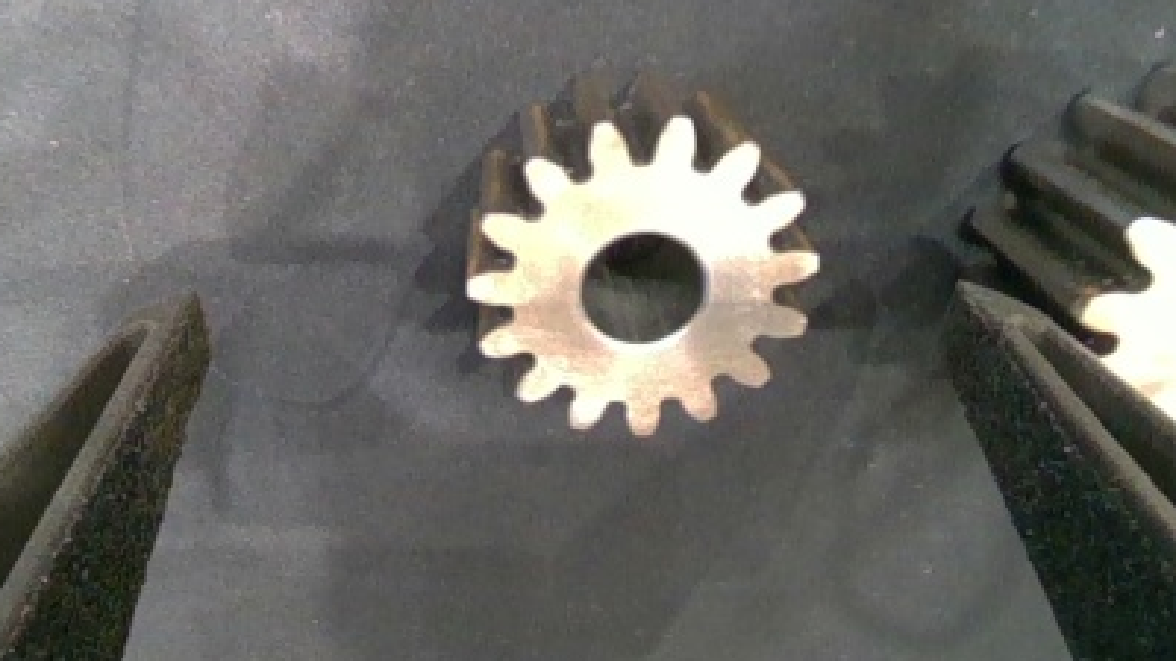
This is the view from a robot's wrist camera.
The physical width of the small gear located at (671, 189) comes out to 39 mm.
